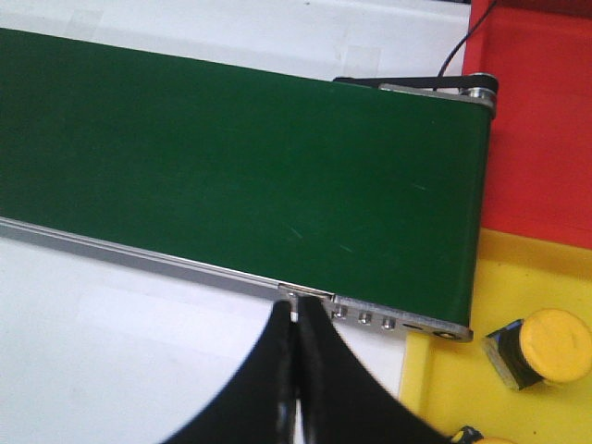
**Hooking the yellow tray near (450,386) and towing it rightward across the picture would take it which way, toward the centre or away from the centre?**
Away from the centre

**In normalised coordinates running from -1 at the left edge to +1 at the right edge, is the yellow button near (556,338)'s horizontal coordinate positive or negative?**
Positive

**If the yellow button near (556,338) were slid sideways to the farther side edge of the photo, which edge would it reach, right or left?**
Left

